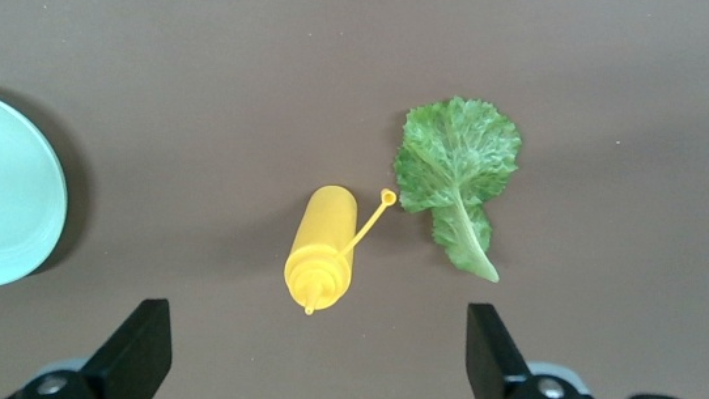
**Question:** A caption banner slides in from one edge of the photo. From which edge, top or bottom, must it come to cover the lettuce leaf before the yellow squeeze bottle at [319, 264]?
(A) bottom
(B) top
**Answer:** B

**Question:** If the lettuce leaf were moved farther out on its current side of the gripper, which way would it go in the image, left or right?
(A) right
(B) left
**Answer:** A

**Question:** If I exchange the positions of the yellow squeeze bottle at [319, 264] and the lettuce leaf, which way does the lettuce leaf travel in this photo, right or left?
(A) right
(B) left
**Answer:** B

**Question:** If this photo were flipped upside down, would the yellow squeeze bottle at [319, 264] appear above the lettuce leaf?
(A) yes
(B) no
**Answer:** A

